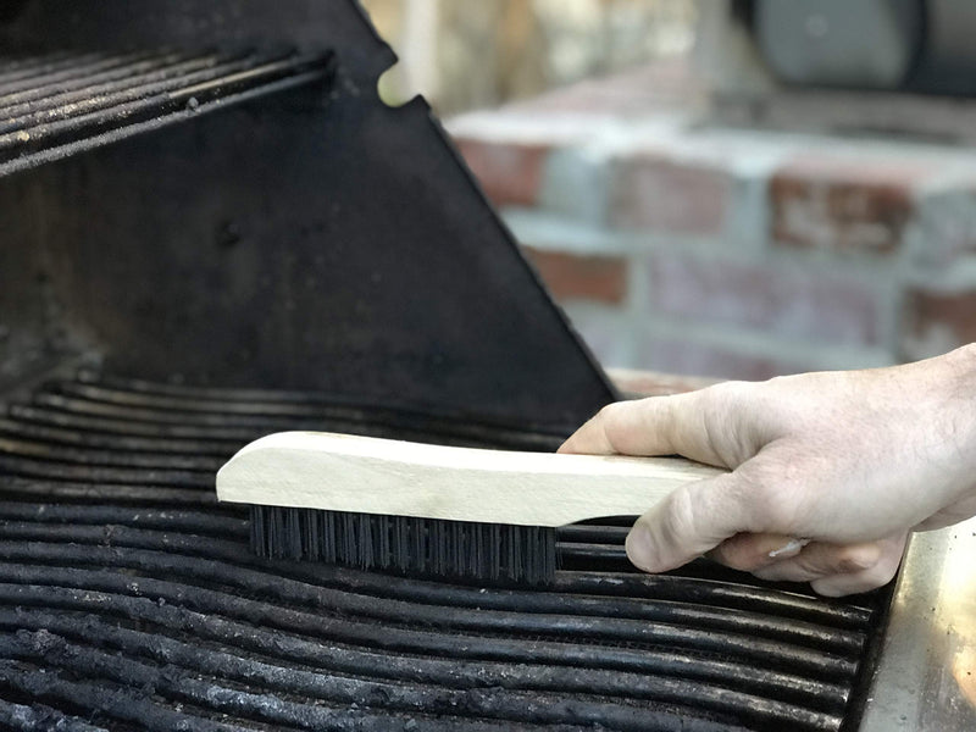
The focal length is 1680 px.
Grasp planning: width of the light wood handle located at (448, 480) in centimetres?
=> 2.8 centimeters
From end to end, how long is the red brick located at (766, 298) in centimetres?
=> 18.6 centimeters
